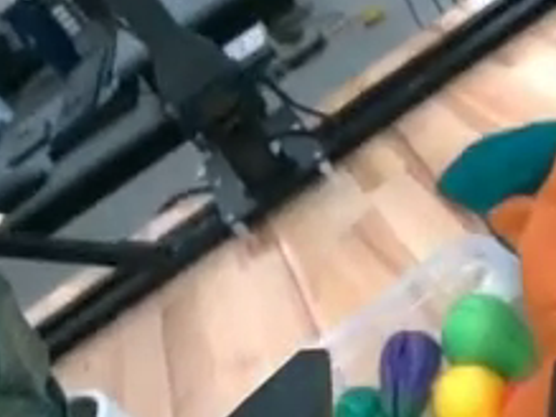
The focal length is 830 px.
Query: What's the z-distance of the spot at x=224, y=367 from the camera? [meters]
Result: The depth is 0.674 meters.
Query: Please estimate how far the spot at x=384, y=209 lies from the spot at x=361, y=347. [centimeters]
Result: roughly 24.8 centimeters
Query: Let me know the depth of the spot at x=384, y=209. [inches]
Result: The camera is 28.5 inches from the spot at x=384, y=209.
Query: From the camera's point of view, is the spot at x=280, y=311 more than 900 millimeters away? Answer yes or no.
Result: No
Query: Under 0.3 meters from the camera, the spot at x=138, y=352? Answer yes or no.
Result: No
